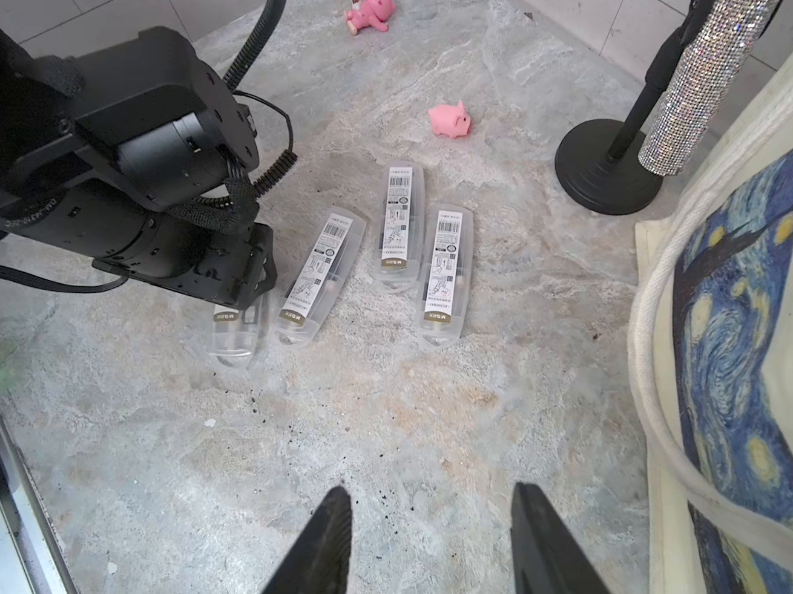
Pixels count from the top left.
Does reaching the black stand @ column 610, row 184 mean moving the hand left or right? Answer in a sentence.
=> To line up with the black stand @ column 610, row 184, the gripper must shift right.
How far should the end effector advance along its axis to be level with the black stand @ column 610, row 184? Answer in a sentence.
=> Moving straight along its axis, the tool tip reaches the level of the black stand @ column 610, row 184 after 35.9 cm.
